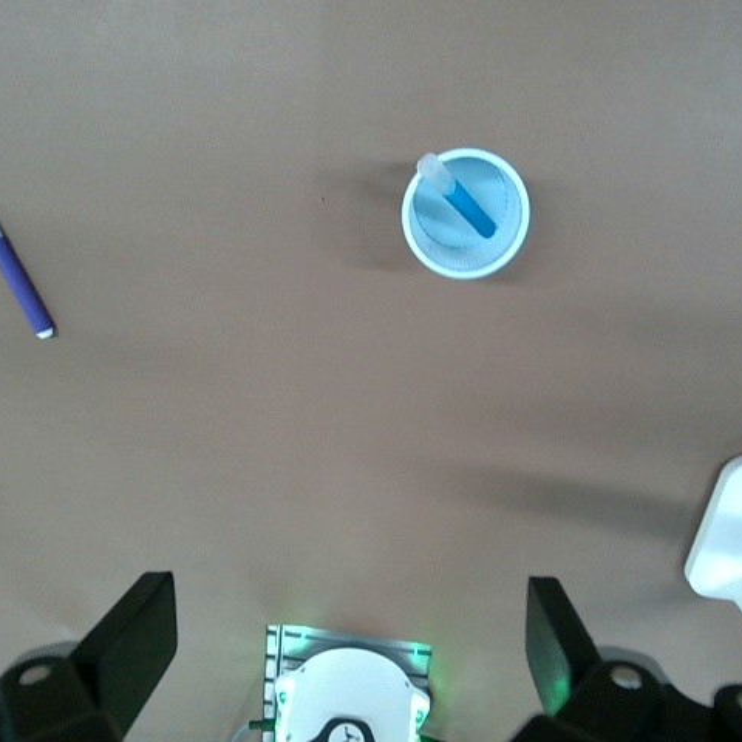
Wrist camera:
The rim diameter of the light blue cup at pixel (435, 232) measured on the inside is 0.08 meters.
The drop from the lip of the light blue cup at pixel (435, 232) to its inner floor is 0.09 meters.
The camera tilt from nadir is 22°.
